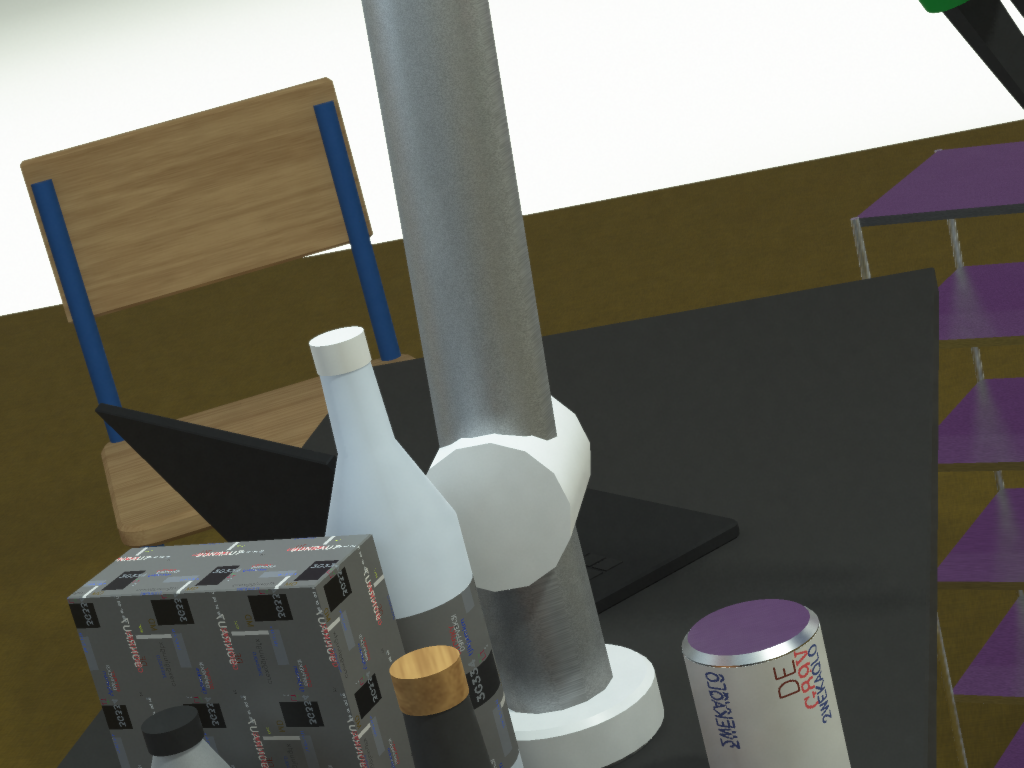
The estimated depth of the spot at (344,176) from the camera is 2888mm.
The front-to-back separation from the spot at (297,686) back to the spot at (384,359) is 1838mm.
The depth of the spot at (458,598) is 1185mm.
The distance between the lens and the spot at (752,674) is 1122mm.
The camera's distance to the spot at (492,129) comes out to 1195mm.
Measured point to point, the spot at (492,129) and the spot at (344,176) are 1711mm apart.
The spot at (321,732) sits 1131mm from the camera.
